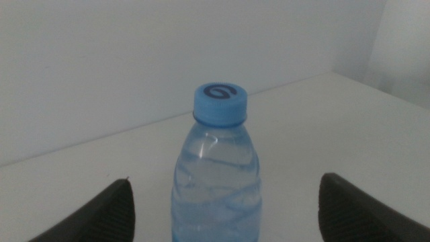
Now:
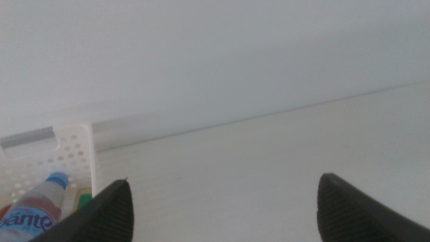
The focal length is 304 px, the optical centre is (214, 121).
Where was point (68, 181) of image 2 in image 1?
out of view
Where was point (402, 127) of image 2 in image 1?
[308, 127]
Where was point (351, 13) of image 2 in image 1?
out of view
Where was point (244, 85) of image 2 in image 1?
[61, 77]
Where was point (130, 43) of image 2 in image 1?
out of view
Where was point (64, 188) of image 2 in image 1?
out of view
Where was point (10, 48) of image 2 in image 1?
out of view
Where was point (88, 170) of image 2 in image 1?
out of view
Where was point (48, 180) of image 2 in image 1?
out of view
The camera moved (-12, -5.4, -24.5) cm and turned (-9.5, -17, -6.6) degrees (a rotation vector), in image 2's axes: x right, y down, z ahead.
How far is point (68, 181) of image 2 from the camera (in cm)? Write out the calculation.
Same point in image 1: out of view, so can't triangulate
Depth ≈ 52.2 cm
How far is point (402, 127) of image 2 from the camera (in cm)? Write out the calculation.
Same point in image 1: (308, 127)
Lens distortion: small
With the camera's turn undone = (308, 127) rotated by (9.5, 17, 6.6) degrees = (423, 91)
Disparity in y = 91 - 127 = -36 px
Pixels from centre = 91 - 121 = -30 px
Depth = (focal length * move down - pixels from centre * move ahead) / disparity = (304 * (-5.4) - (-30) * (-24.5)) / (-36) = (-1641.6 - 735) / (-36) = -2376.6 / (-36) = 66.0 cm
